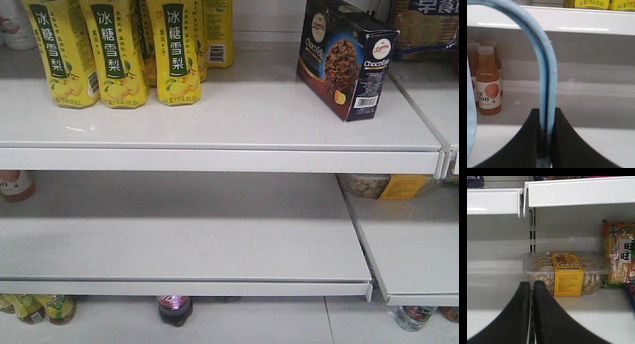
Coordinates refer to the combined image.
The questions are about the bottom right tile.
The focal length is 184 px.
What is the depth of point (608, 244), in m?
0.555
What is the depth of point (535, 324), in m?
0.101
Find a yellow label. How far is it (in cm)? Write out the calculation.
Pixel: (566, 273)
Opposite edges: (554, 274), (583, 272)
Size in pixels = √((583 − 554)² + (274 − 272)²) = 29 px
Real size ≈ 7.3 cm
Distance from the camera = focal length × real size / size in pixels = 184 × 7.3 / 29 = 46.3 cm
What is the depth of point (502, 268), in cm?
65.6
